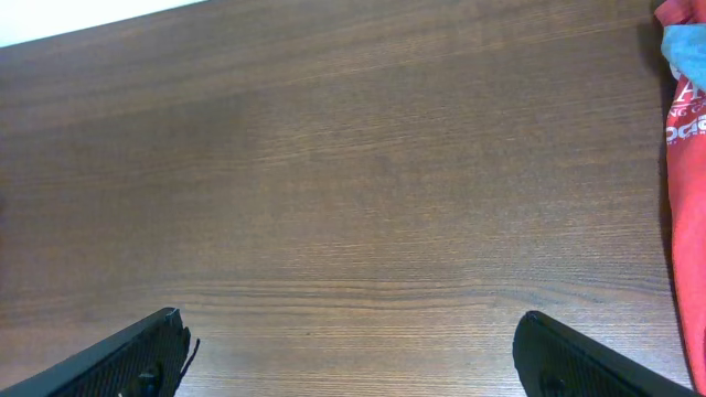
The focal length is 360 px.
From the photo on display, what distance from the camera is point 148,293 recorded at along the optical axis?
43.5 centimetres

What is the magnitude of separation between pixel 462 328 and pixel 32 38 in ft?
2.42

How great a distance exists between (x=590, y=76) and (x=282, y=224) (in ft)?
1.21

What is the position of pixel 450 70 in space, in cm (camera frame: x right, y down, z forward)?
(11.4, -14.4, 40.4)

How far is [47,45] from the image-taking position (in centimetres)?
54.5

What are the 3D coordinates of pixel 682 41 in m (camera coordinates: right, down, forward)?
(0.309, -0.145, 0.331)

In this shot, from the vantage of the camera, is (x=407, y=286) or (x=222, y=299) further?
(x=222, y=299)

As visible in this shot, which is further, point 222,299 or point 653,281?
point 222,299

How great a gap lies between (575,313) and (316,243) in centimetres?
26.7

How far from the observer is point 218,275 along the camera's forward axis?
0.42 meters

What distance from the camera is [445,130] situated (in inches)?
15.49

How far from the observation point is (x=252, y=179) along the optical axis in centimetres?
43.2

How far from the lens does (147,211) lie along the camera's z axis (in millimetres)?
456

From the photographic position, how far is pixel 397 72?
417 mm

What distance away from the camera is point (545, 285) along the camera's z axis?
346 mm

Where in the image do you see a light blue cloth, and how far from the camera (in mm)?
(686, 50), 329 mm

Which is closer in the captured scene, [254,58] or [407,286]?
[407,286]

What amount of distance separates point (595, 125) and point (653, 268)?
14.7 centimetres
